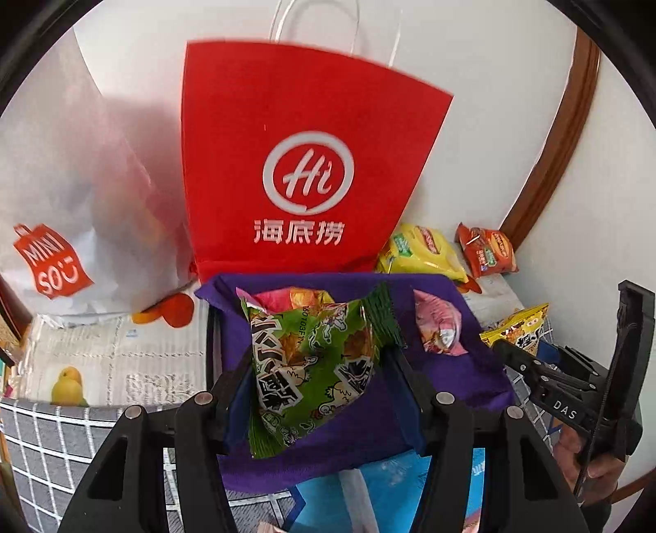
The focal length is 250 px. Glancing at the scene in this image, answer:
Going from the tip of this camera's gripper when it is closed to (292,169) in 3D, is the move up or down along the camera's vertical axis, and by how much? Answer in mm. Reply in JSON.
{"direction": "up", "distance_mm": 135}

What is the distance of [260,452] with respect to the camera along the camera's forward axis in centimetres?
9.7

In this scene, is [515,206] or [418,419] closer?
[418,419]

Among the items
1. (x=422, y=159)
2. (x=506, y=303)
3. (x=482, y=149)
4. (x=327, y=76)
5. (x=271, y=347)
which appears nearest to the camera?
(x=271, y=347)

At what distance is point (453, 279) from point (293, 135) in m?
0.347

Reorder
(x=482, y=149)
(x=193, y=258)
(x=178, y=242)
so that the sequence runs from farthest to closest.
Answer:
(x=482, y=149) > (x=193, y=258) > (x=178, y=242)

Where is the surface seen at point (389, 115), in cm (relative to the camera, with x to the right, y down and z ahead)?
(5.7, -14.5, 17.5)

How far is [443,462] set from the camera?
47mm

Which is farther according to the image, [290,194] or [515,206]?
[515,206]

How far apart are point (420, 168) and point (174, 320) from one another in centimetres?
31.2

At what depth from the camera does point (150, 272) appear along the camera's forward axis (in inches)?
8.62

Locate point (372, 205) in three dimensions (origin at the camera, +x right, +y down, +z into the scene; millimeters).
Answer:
(51, -83, 250)

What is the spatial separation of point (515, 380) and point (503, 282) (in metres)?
0.270

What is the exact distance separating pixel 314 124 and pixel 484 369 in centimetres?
33.2

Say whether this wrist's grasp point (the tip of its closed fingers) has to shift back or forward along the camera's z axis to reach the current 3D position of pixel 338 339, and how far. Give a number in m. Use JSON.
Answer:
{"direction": "back", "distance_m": 0.030}

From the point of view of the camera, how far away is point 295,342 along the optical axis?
0.100 meters

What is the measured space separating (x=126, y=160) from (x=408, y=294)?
0.368 m

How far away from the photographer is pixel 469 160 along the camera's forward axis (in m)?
0.364

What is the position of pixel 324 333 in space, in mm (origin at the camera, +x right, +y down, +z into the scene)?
(1, 20, 101)

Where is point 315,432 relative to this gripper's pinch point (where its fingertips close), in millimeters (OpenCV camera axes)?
(-6, 98, 70)

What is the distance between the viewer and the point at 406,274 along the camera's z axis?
0.336m

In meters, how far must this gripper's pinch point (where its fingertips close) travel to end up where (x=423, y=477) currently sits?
0.134

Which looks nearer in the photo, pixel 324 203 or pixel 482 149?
pixel 324 203

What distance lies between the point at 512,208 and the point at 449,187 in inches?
10.38

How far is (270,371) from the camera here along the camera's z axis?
0.305 feet

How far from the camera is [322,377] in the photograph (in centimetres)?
9.7

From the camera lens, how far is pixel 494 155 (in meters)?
0.361
